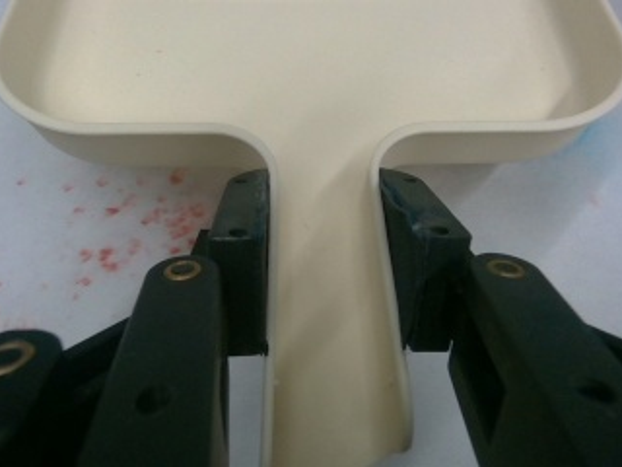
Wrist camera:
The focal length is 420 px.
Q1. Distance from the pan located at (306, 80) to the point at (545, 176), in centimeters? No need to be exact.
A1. 9

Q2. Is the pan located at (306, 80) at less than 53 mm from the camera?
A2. No

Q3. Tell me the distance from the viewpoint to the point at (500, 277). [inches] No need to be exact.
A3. 3

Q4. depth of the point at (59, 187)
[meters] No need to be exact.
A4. 0.15

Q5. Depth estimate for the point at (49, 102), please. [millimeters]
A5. 113

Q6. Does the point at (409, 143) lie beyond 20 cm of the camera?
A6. No

